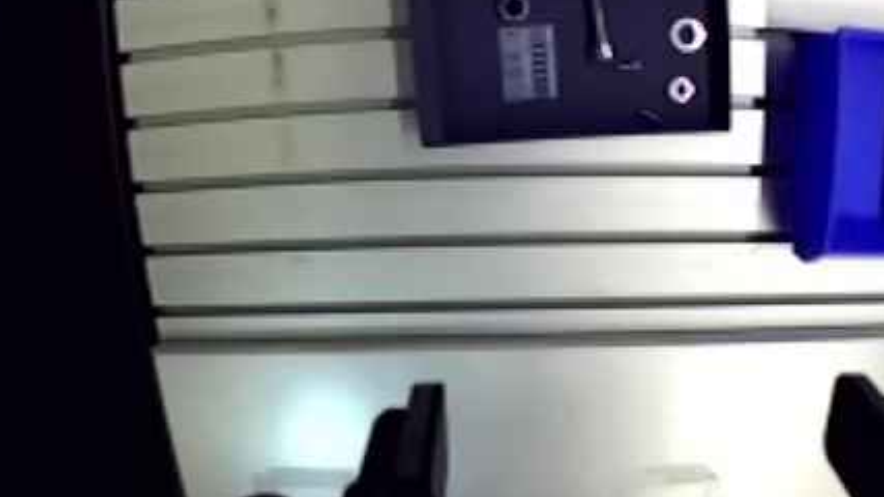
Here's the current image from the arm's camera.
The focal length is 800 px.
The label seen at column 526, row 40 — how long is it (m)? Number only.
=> 0.051
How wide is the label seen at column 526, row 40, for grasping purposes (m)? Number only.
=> 0.036
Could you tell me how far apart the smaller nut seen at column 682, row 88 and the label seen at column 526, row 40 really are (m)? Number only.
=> 0.111
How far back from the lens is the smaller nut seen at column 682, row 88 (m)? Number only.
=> 0.523
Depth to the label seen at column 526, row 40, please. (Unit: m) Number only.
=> 0.514
